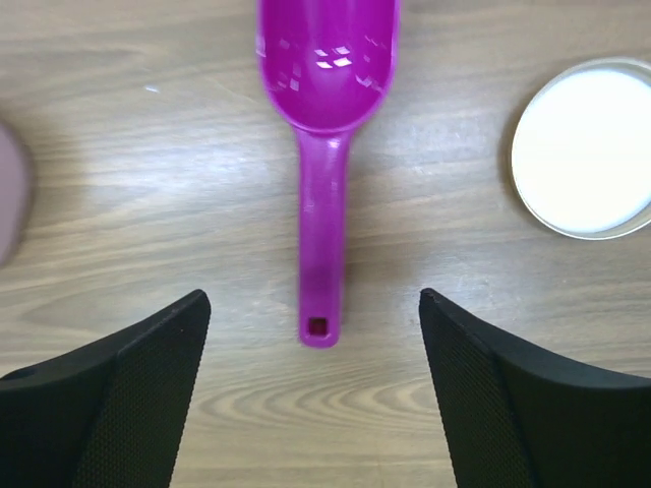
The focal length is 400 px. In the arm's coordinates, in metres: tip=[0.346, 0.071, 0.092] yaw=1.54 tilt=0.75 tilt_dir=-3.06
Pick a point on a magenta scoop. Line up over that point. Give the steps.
Magenta scoop: at (327, 51)
Going straight down, the gripper lands at: (325, 274)
Error right in the image ≈ 0.001 m
Error up in the image ≈ 0.107 m
Image right, in the arm's axes = (cos(yaw), sin(yaw)) = (cos(1.54), sin(1.54)) = (0.031, 1.000)
Image up, in the arm's axes = (-sin(yaw), cos(yaw)) = (-1.000, 0.031)
Move = error right · image right + error up · image up = 0.001 · (0.031, 1.000) + 0.107 · (-1.000, 0.031) = (-0.107, 0.004) m
New position = tip + move = (0.346, 0.071) + (-0.107, 0.004) = (0.239, 0.075) m
Length of the move = √((-0.107)² + 0.004²) = 0.107 m
Lined up before moving (within 0.02 m)? 0.107 ≥ 0.02, so no
